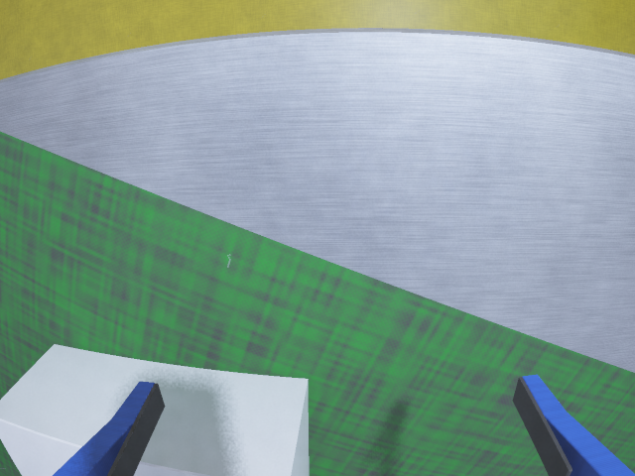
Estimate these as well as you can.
Q1. Identify whichever of the spot at pixel x=114, y=375 and the spot at pixel x=627, y=147 lies farther from the camera.
A: the spot at pixel x=114, y=375
B: the spot at pixel x=627, y=147
A1. A: the spot at pixel x=114, y=375

Q2. Measured from the camera, is the spot at pixel x=320, y=353 farther than the spot at pixel x=480, y=224?
A: Yes
B: No
A2. A: Yes

Q3. Does the spot at pixel x=189, y=198 fall at a range of less than 10 centimetres from the camera?
A: No
B: Yes
A3. A: No

Q4. Depth-wise, which is further back, the spot at pixel x=602, y=111 or the spot at pixel x=332, y=17?
A: the spot at pixel x=602, y=111
B: the spot at pixel x=332, y=17
A4. B: the spot at pixel x=332, y=17

